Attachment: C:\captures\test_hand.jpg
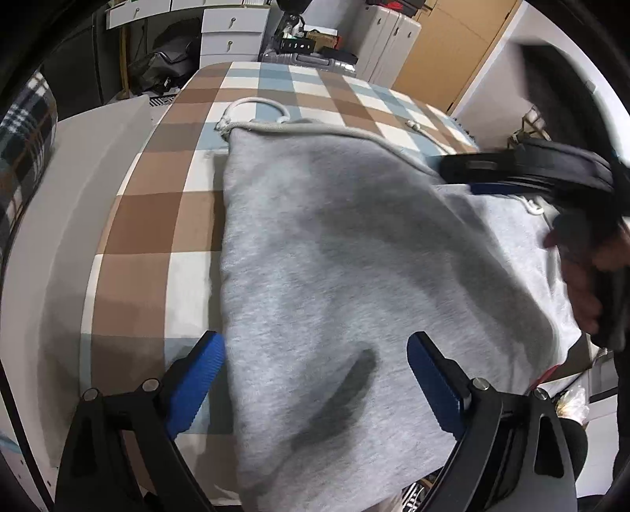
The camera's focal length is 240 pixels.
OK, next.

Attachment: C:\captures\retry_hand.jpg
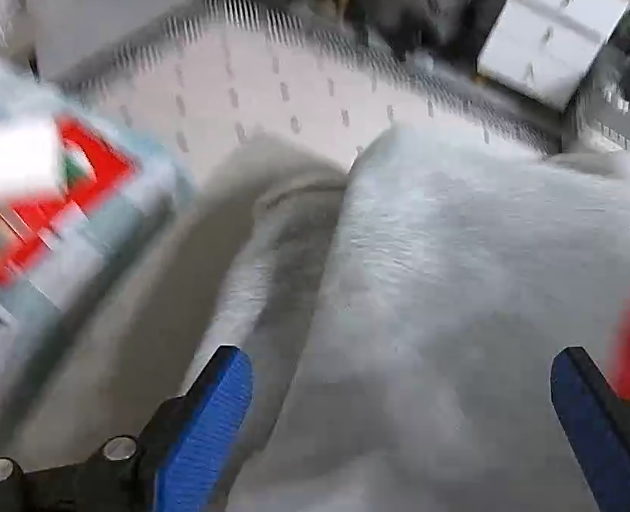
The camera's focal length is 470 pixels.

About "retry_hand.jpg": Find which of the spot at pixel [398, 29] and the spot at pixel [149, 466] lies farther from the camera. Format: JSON {"result": "spot at pixel [398, 29]"}
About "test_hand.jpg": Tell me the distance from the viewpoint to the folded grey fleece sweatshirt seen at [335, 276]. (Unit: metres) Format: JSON {"result_m": 0.135}
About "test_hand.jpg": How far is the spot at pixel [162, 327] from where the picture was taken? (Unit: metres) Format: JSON {"result_m": 0.121}
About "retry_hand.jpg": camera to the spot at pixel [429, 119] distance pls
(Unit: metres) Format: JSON {"result_m": 1.301}
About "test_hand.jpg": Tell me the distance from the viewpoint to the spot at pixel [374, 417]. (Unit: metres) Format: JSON {"result_m": 0.102}
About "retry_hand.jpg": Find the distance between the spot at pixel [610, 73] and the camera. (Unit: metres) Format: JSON {"result_m": 0.991}
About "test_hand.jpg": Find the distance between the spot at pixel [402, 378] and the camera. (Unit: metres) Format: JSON {"result_m": 0.114}
